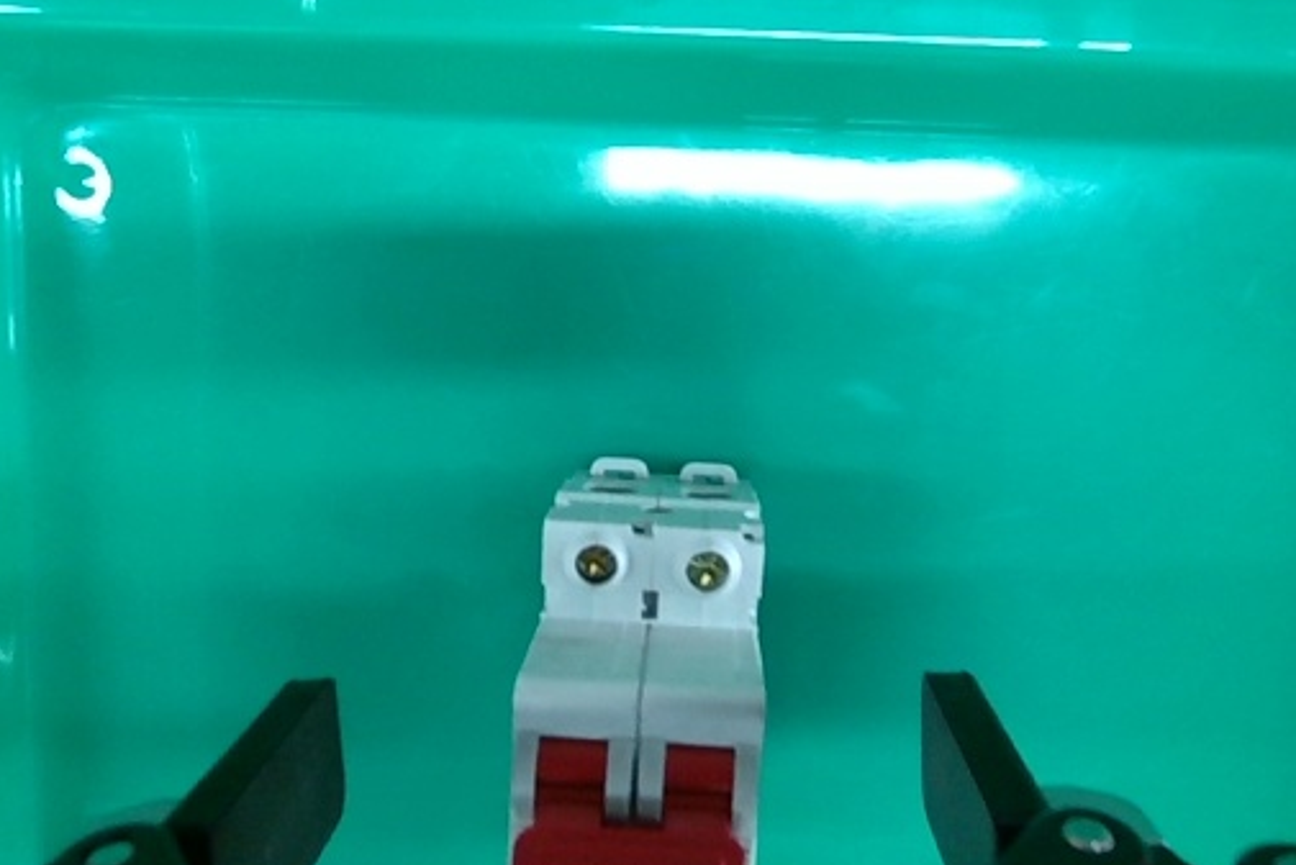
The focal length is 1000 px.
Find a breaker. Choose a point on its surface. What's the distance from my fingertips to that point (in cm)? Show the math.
Where the fingertips would meet: pixel (630, 694), depth ≈ 16.4 cm
Breaker: pixel (642, 676), depth ≈ 14.6 cm
Ahead = object depth − fingertip depth = 14.6 − 16.4 = -1.8 cm
Right of the fingertips ≈ 0.3 cm
Down from the fingertips ≈ -0.9 cm
Distance = √(ahead² + right² + down²) = √((-1.8)² + 0.3² + (-0.9)²) = 2.0 cm
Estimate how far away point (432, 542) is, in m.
0.20
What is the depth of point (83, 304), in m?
0.20
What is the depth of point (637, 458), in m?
0.20
